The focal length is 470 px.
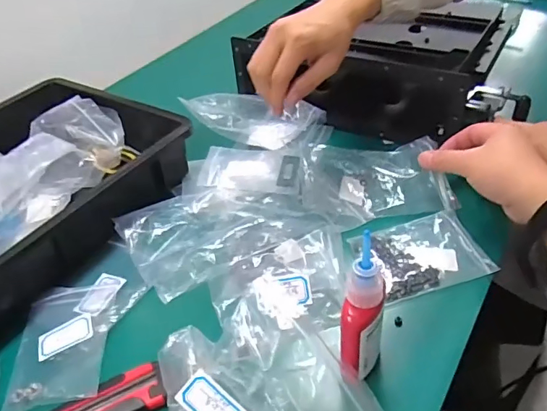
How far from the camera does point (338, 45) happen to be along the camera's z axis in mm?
495

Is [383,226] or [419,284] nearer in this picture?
[419,284]

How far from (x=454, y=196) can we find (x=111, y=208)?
39.6 centimetres

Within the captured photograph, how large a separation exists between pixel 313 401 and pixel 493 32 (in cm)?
60.4

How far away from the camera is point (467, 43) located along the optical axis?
634 millimetres

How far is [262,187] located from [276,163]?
0.049 meters

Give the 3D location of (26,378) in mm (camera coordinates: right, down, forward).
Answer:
(-221, 155, 424)

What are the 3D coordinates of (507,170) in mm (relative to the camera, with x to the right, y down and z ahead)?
(232, -35, 470)

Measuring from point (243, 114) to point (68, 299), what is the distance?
0.354 metres

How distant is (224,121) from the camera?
66.5 centimetres

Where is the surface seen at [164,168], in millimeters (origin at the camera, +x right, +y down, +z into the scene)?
(-131, -44, 573)

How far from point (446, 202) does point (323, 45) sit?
0.226 m

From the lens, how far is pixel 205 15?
1177 mm

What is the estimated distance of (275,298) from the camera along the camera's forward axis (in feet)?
1.425

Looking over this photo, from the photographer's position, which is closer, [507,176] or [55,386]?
[55,386]

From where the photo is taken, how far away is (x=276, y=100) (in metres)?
0.506

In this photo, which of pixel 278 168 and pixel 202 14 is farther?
pixel 202 14

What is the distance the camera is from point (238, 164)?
59.9 cm

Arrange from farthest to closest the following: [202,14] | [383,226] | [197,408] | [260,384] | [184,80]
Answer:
1. [202,14]
2. [184,80]
3. [383,226]
4. [260,384]
5. [197,408]

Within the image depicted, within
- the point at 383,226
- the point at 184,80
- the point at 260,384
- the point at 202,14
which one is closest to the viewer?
the point at 260,384

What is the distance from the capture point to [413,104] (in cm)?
66.9

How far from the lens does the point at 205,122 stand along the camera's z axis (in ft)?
2.143

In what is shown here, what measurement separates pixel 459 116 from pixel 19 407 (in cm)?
55.7
